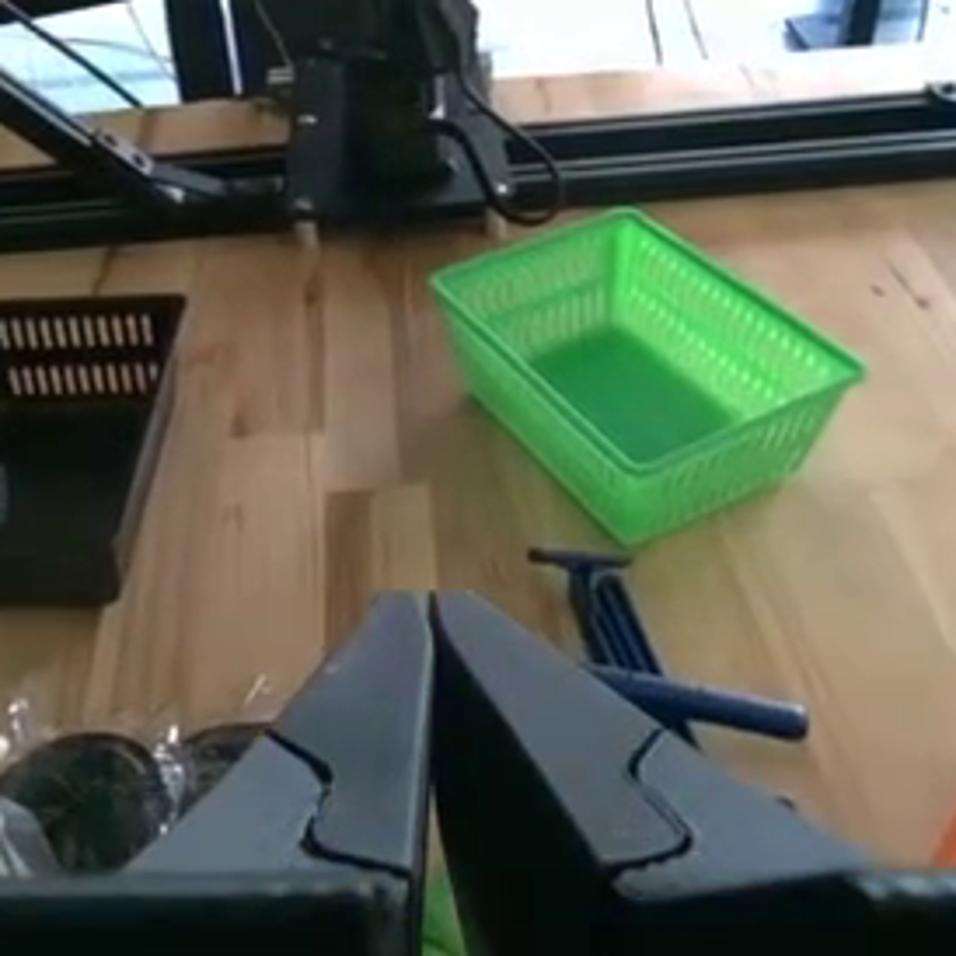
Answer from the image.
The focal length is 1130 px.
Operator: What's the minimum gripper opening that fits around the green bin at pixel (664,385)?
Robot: 15.2 cm.
